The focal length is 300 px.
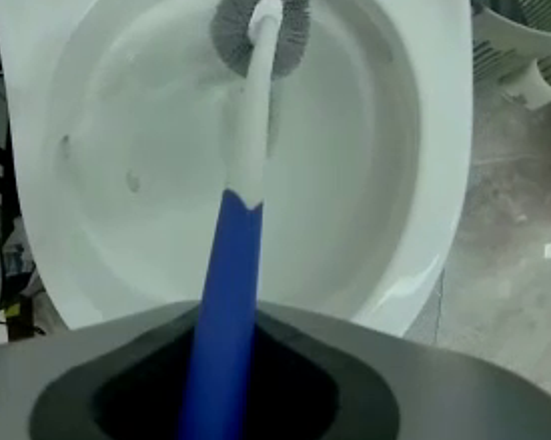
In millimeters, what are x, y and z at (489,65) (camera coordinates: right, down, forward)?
(343, -221, 390)

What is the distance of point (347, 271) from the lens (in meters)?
0.26

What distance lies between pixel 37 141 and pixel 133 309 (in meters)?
0.18

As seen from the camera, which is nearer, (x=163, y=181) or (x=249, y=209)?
(x=249, y=209)

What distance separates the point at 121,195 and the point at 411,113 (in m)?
0.29

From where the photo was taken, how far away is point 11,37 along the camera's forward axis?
0.618 ft

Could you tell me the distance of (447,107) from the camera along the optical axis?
0.18 meters

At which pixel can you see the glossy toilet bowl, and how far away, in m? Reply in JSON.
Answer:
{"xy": [393, 177], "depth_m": 0.230}

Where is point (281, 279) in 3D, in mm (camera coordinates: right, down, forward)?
(6, 58, 302)

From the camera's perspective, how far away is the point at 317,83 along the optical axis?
0.30 meters

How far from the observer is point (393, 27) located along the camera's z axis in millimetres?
183

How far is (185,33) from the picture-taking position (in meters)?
0.28

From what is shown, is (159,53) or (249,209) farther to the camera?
(159,53)

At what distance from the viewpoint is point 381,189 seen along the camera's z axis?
24.7 centimetres

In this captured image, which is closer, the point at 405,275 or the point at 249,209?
the point at 249,209

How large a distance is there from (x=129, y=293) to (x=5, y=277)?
0.34m

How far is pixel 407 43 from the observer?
18.0 centimetres

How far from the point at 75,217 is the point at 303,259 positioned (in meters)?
0.23
